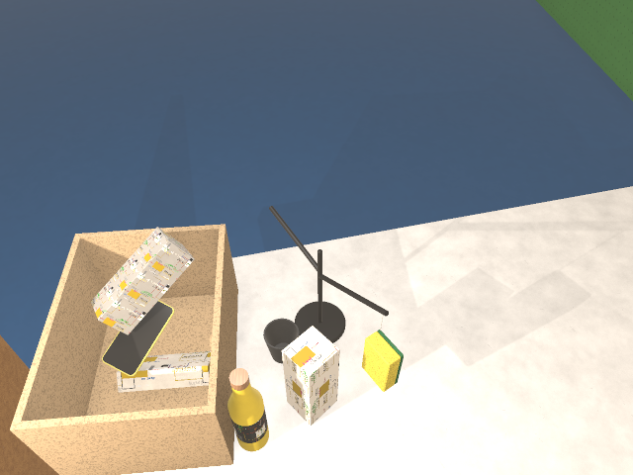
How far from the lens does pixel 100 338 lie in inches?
42.29

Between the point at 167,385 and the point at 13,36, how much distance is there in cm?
390.9

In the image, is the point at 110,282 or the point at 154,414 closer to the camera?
the point at 154,414

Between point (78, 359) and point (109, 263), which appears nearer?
point (78, 359)

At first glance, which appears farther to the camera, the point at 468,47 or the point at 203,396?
the point at 468,47

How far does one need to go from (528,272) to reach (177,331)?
0.836 metres

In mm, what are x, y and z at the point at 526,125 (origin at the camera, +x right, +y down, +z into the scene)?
(1234, -659, 2954)

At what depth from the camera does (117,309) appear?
0.918 meters

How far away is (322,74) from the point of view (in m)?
3.367

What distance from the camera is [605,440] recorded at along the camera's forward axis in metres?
0.941

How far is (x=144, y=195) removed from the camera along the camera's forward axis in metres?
2.556

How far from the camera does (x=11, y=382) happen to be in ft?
4.241

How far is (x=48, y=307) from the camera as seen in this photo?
2088 millimetres

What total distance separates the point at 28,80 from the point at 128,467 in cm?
326.0

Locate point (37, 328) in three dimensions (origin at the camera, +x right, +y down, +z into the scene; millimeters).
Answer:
(-1121, 363, 2019)

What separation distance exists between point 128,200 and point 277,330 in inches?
69.02

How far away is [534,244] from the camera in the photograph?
1280 mm

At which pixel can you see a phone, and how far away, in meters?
[137, 340], 0.961 meters
